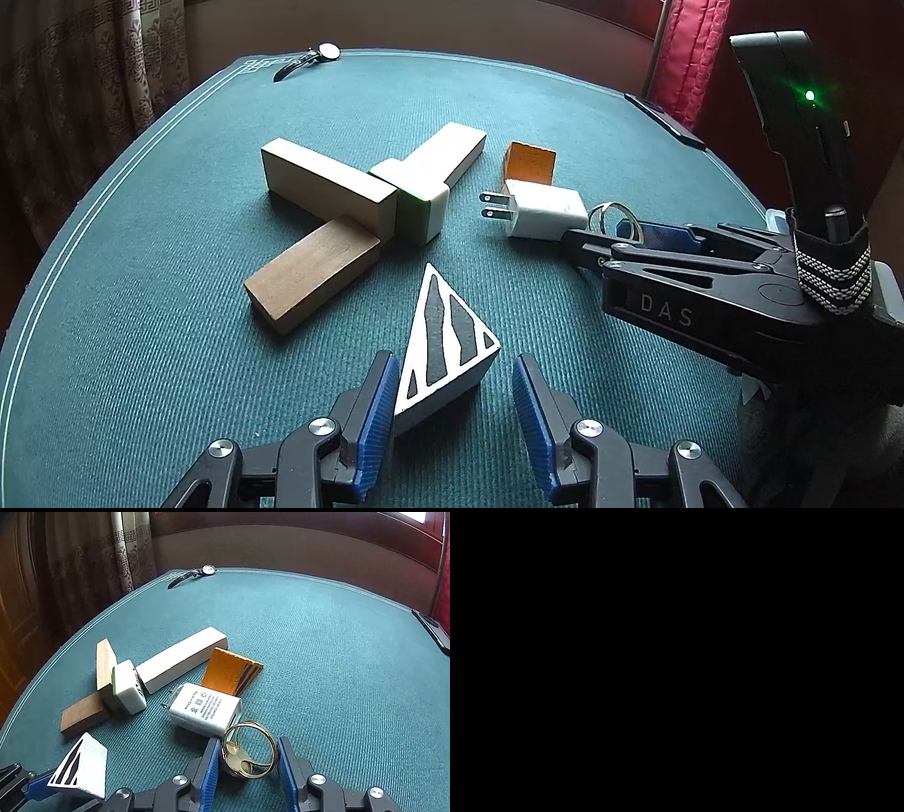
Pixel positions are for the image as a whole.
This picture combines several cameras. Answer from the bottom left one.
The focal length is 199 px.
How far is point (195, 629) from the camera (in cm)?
23.0
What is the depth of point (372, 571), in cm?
43.0
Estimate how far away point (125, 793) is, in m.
0.064
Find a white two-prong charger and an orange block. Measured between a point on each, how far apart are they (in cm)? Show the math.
White two-prong charger: at (206, 710), depth ≈ 12.4 cm
Orange block: at (228, 672), depth ≈ 14.8 cm
Gap in the image plane ≈ 2.9 cm
Depth gap = 14.8 - 12.4 = 2.4 cm
Distance = sqrt(gap in the image plane^2 + depth gap^2) = sqrt(2.9^2 + 2.4^2) = 3.8 cm
